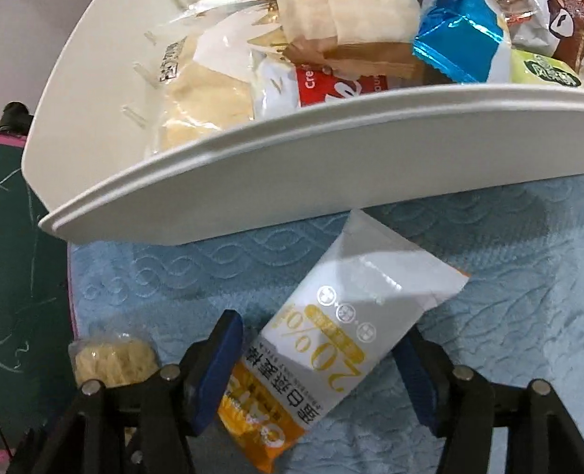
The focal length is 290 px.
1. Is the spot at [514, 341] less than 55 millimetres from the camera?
no
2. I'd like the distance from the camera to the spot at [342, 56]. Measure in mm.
85 millimetres
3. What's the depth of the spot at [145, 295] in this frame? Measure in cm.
14.7 centimetres
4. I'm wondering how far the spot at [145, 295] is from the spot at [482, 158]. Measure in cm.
17.0 centimetres
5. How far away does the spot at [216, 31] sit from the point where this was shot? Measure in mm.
125 millimetres
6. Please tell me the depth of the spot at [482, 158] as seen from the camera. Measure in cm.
6.9 centimetres
